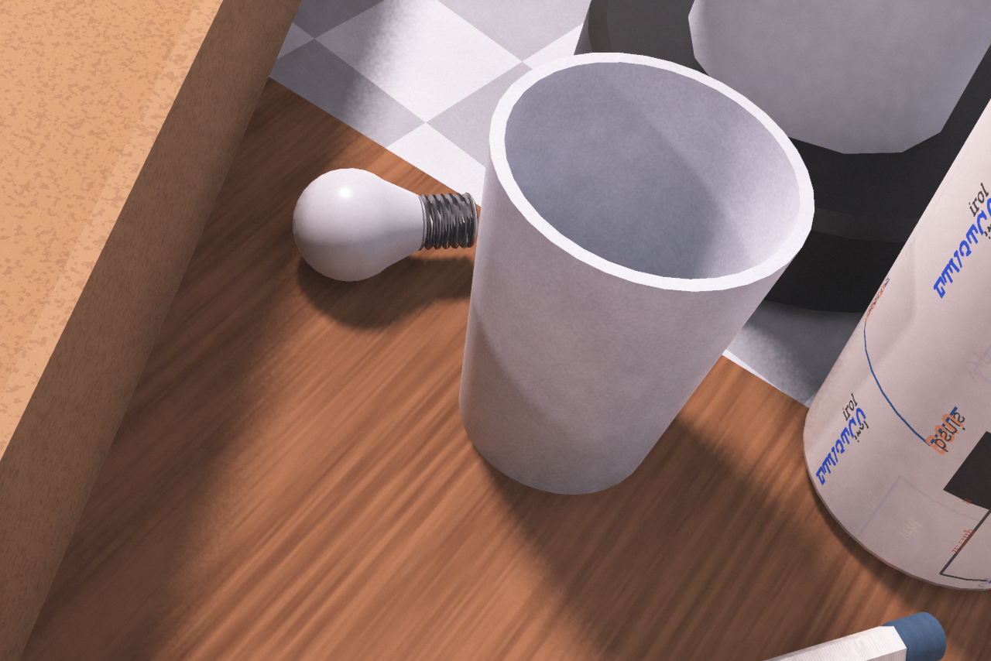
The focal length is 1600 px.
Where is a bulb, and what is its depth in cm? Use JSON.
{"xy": [375, 224], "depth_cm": 37.3}
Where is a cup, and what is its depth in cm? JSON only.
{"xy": [636, 202], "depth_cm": 36.0}
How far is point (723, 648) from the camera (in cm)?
34.6
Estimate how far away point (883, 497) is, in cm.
35.4
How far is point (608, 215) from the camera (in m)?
0.364
